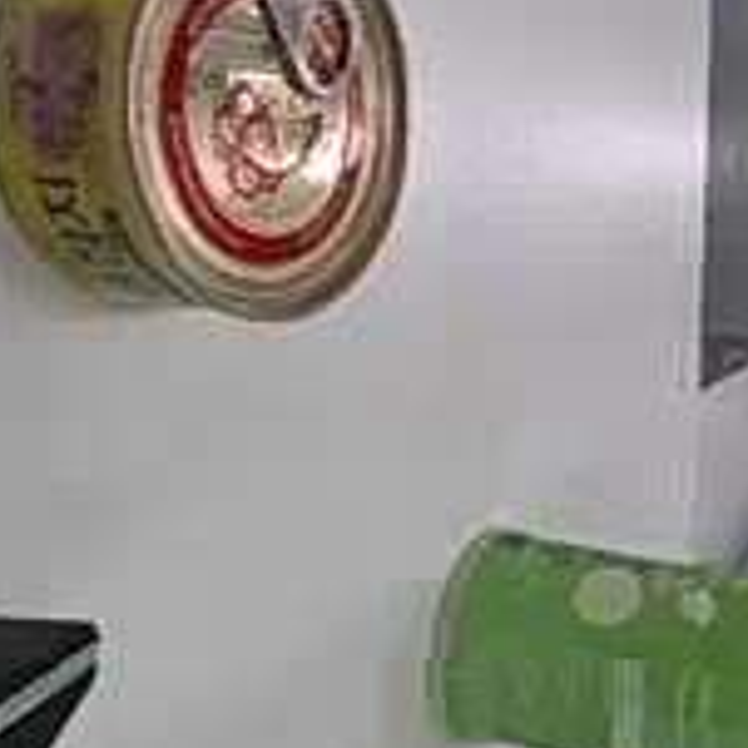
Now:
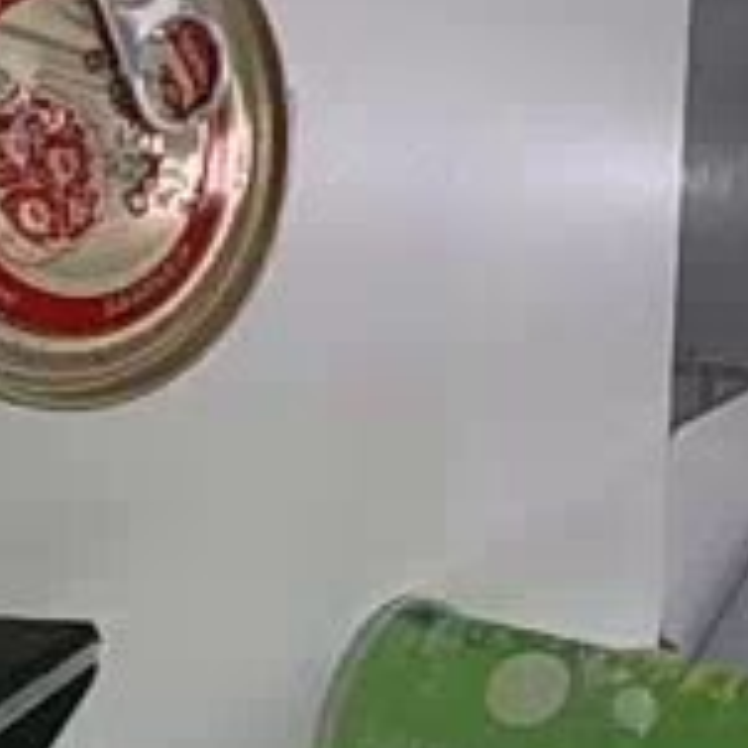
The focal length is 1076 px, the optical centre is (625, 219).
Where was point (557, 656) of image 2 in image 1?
[630, 570]
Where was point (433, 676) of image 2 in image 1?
[528, 588]
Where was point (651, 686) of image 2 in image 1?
[710, 589]
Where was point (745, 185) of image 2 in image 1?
[747, 159]
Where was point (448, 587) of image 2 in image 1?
[524, 522]
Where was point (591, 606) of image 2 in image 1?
[637, 545]
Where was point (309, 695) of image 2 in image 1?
[424, 605]
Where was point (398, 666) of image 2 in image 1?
[498, 581]
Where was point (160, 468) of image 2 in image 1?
[318, 412]
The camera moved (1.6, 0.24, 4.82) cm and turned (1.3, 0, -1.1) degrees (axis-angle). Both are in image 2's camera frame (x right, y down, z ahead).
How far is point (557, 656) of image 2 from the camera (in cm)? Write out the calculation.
Match in image 1: (630, 570)
Lens distortion: small
With the camera's turn undone = (630, 570) rotated by (-1.3, 0, 1.1) degrees = (623, 597)
Parallax in x = 623 − 557 = 66 px
Pixels from centre = 623 − 625 = -2 px
Depth = (focal length × move right − pixels from centre × move ahead) / parallax = (1076 × 1.6 − (-2) × 4.82) / 66 = (1721.6 − (-9.64)) / 66 = 1731.24 / 66 = 26.2 cm
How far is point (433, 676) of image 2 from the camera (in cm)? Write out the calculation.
Match in image 1: (528, 588)
Lens distortion: small
With the camera's turn undone = (528, 588) rotated by (-1.3, 0, 1.1) degrees = (520, 614)
Parallax in x = 520 − 433 = 87 px
Pixels from centre = 520 − 625 = -105 px
Depth = (focal length × move right − pixels from centre × move ahead) / parallax = (1076 × 1.6 − (-105) × 4.82) / 87 = (1721.6 − (-506.1)) / 87 = 2227.7 / 87 = 25.6 cm
